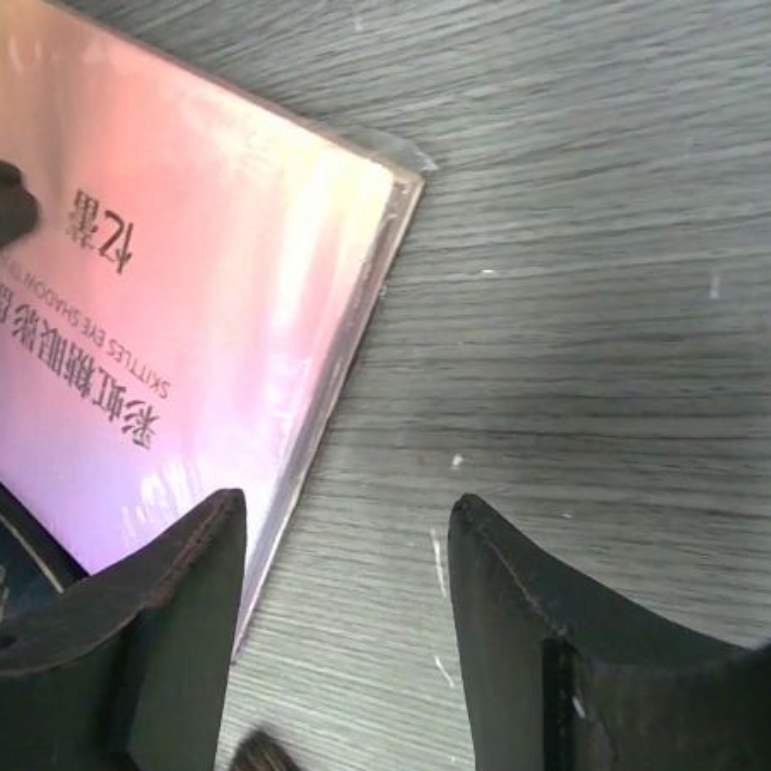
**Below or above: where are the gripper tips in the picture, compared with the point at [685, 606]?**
above

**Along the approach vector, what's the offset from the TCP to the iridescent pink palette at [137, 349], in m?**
0.064

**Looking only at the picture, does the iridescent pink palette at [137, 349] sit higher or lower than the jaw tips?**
higher

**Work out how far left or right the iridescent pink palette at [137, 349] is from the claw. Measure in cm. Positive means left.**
+5.7

